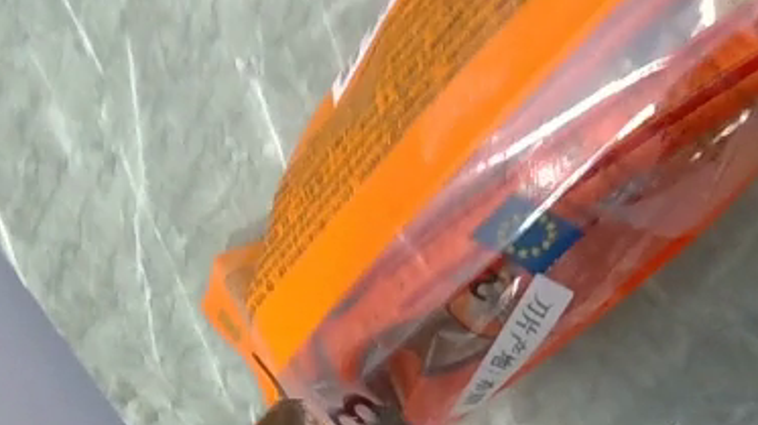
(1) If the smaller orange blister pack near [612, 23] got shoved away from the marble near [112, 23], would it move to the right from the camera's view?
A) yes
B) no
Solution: A
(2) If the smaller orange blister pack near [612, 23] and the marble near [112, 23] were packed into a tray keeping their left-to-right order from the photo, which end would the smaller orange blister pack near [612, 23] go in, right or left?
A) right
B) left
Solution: A
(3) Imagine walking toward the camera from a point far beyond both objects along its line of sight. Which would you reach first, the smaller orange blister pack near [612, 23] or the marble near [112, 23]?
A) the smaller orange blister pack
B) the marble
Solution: B
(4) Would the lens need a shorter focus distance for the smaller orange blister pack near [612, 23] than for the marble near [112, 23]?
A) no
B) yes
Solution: B
